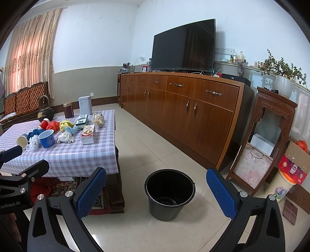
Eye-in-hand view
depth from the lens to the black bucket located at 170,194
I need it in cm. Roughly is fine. 68 cm
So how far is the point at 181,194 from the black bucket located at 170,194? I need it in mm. 90 mm
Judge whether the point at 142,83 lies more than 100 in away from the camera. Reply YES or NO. NO
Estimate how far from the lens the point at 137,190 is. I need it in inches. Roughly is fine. 29 in
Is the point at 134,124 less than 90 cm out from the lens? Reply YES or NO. NO
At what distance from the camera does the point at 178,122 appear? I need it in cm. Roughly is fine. 114 cm
